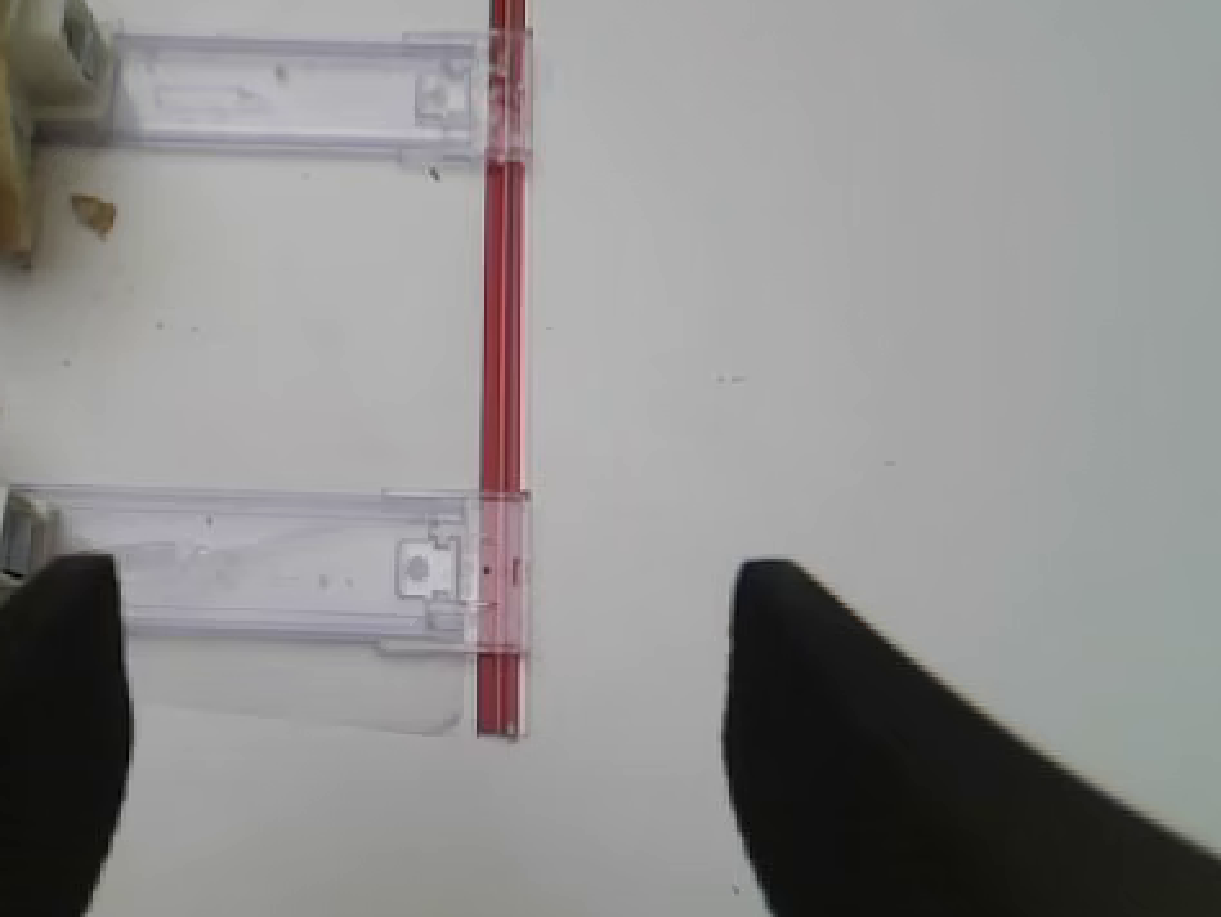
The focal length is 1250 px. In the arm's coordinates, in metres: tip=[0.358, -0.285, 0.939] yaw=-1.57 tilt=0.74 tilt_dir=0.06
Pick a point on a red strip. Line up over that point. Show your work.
Red strip: pixel (501, 714)
Spot straight below the gripper: (463, 731)
Error right in the image: about 0.009 m
Error up in the image: about 0.004 m
Image right, in the arm's axes = (cos(yaw), sin(yaw)) = (cos(-1.57), sin(-1.57)) = (0.001, -1.000)
Image up, in the arm's axes = (-sin(yaw), cos(yaw)) = (1.000, 0.001)
Move = error right * image right + error up * image up = 0.009 * (0.001, -1.000) + 0.004 * (1.000, 0.001) = (0.004, -0.009) m
New position = tip + move = (0.358, -0.285) + (0.004, -0.009) = (0.362, -0.294) m
Length of the move = sqrt(0.004^2 + (-0.009)^2) = 0.010 m
Already lined up (within 0.02 m)? 0.010 < 0.02, so yes
